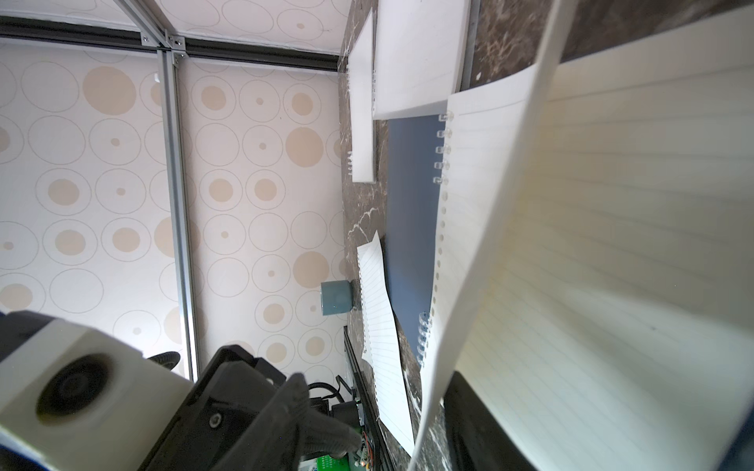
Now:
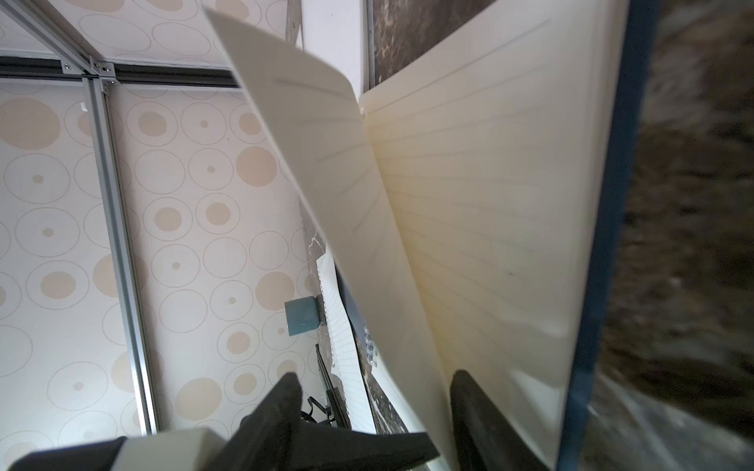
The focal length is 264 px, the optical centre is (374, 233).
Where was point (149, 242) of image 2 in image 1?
[203, 210]
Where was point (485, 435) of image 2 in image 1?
on the gripper
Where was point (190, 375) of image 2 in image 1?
[229, 336]
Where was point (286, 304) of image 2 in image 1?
[322, 284]
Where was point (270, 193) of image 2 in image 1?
[315, 174]
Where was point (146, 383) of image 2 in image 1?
[192, 338]
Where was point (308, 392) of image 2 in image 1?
[334, 371]
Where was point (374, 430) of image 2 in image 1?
[408, 425]
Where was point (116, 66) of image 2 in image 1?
[186, 40]
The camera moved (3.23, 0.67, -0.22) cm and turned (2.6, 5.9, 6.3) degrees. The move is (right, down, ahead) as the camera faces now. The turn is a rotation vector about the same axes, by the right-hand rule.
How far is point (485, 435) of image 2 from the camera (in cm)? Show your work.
Same point in image 1: it moves with the camera, so can't triangulate
Estimated depth ≈ 6.6 cm
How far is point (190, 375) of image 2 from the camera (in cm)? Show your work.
Same point in image 1: (229, 336)
Lens distortion: small, but non-square pixels can throw off triangulation
Estimated depth ≈ 68.7 cm
